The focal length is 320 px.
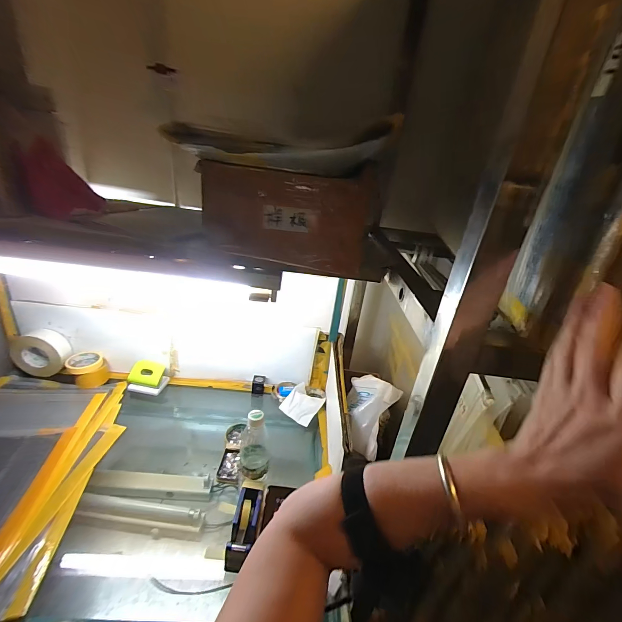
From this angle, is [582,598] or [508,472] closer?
[508,472]

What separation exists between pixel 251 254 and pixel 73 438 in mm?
738

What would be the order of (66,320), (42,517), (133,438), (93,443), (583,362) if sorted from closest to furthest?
(583,362)
(42,517)
(93,443)
(66,320)
(133,438)

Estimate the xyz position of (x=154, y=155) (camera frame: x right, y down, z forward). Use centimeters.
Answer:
(-60.5, -59.9, 123.2)

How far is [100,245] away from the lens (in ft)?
2.614

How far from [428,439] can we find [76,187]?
80.4 cm

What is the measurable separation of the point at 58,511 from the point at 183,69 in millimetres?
1057

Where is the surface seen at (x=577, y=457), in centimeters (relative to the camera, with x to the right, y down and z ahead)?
(18.1, 9.9, 21.7)

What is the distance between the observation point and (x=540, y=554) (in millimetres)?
467

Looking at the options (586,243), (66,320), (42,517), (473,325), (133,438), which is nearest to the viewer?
(586,243)

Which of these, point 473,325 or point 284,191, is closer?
point 473,325

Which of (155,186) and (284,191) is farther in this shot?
(155,186)

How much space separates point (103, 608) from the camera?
0.676 m

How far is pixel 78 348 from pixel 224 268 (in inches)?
35.98

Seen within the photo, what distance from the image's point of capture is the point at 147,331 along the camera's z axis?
1573 millimetres

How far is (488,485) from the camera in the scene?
0.240 metres

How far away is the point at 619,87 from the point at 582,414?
24.7 cm

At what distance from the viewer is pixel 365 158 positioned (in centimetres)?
46.9

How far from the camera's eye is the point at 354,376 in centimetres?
92.9

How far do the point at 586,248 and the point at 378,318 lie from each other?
2.980ft

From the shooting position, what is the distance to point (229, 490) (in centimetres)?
96.6

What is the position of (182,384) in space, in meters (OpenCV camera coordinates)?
(-0.453, 0.259, 1.130)

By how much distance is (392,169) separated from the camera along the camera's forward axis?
0.904 meters
